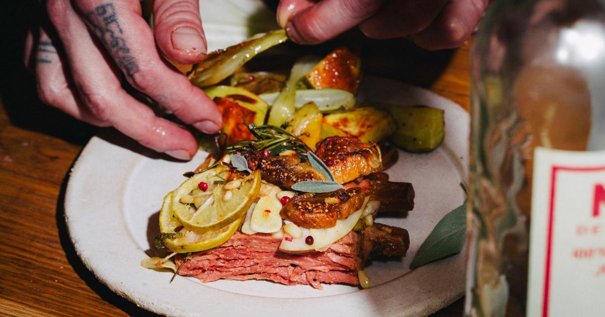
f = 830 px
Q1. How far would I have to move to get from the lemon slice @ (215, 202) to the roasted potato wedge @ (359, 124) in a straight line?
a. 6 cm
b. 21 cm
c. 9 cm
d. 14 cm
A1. d.

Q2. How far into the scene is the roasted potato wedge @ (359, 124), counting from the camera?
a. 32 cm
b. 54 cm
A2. b.

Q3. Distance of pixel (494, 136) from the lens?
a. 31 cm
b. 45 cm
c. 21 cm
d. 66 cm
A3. a.

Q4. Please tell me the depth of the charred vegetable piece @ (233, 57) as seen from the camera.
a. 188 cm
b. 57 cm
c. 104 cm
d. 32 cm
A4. b.

